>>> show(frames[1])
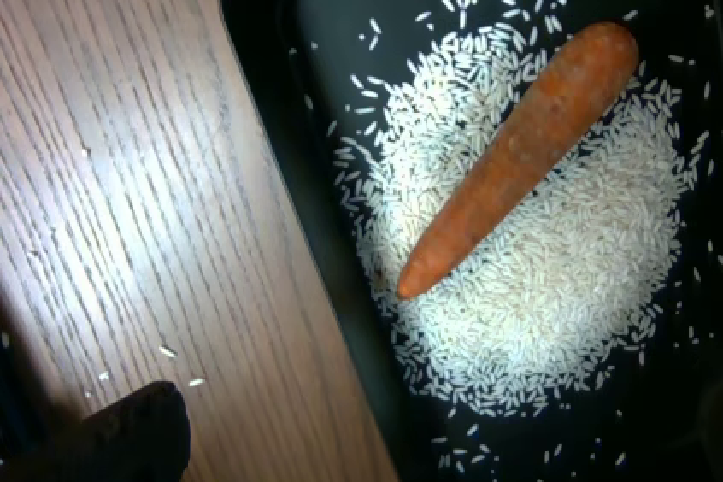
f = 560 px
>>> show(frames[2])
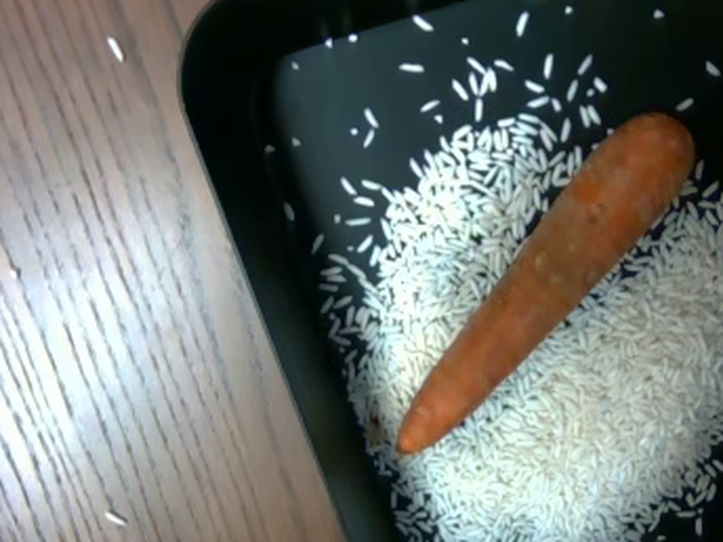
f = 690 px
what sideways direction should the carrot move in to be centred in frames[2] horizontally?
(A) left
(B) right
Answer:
(A) left
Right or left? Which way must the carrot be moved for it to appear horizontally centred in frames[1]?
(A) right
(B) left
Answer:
(B) left
